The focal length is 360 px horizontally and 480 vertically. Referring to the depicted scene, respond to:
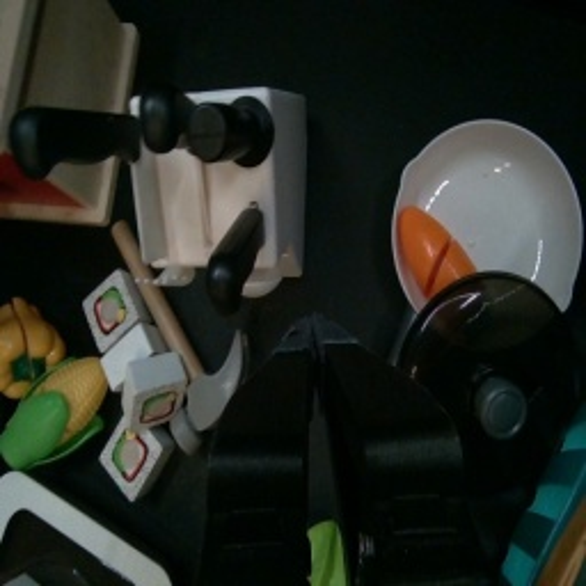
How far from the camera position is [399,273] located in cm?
24.9

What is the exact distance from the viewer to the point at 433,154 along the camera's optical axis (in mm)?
256

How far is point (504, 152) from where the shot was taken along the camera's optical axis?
0.823 ft

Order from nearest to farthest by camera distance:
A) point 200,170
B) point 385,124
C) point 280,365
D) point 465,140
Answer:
1. point 280,365
2. point 200,170
3. point 465,140
4. point 385,124

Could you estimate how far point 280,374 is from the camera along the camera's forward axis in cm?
9.9

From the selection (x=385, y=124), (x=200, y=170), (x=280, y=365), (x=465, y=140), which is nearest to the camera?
(x=280, y=365)

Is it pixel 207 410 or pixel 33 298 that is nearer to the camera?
pixel 207 410

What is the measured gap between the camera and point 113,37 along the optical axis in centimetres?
32.5

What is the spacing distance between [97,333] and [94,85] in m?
0.161

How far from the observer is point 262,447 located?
7.3 centimetres

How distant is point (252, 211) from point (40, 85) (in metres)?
0.194

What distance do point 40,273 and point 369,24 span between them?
1.133 feet

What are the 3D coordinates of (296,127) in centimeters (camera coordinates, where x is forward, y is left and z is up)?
(24.9, -0.1, 8.5)

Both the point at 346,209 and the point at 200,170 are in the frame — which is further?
the point at 346,209

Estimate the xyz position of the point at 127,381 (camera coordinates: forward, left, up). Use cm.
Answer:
(24.8, 11.6, -4.7)

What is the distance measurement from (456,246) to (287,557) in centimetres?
21.7

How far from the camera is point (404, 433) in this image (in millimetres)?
73

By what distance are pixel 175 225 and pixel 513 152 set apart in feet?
0.746

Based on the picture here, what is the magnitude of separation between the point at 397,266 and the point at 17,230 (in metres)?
0.352

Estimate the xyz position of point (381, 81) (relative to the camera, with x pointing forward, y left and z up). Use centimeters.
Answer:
(30.6, -7.4, 13.5)

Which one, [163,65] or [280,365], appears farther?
[163,65]

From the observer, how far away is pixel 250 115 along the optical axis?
15.3 cm

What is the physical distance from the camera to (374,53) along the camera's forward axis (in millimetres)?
311
